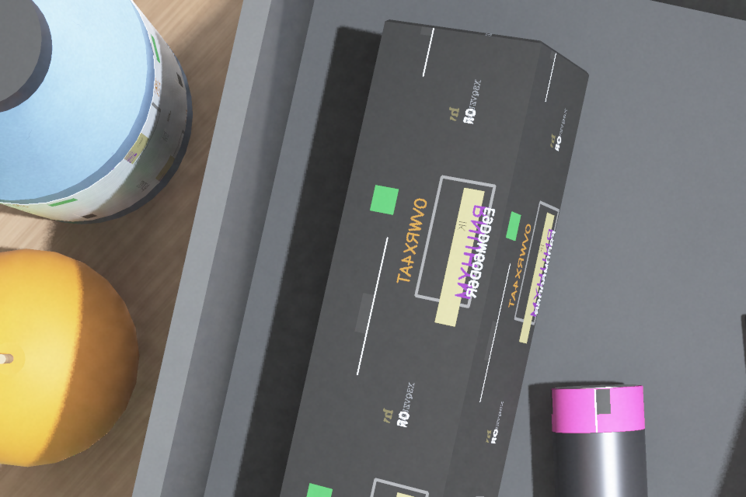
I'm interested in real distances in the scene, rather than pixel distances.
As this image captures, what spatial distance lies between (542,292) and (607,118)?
0.177 ft

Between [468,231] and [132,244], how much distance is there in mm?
111

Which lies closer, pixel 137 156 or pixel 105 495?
pixel 137 156

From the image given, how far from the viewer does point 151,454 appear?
1.435 ft

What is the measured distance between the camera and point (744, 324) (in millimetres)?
553

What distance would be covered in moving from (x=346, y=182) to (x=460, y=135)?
58 millimetres

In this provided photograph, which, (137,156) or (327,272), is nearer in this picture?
(137,156)

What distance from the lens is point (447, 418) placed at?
500mm

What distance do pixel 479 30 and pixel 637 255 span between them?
3.15 inches

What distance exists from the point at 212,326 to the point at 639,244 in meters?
0.145

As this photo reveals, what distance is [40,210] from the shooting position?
19.62 inches

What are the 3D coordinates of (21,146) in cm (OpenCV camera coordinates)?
(-8.2, -2.4, 44.5)

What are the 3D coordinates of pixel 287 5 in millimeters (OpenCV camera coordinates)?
(-22, -61, 482)

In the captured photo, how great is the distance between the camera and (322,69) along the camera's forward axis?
0.558 meters

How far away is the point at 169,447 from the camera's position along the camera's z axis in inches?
17.22

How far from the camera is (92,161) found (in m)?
0.458

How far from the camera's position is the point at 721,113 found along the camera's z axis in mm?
556

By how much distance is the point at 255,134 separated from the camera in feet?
1.550

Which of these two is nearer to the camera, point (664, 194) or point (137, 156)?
point (137, 156)

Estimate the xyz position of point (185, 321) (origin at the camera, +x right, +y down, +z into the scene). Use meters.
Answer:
(-0.043, 0.017, 0.439)

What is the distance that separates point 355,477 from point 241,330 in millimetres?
69
